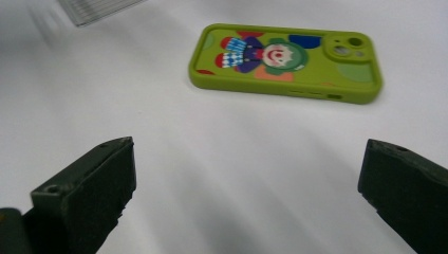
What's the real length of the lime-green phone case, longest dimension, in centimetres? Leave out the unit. 14.8
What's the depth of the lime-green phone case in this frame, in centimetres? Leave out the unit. 18.7
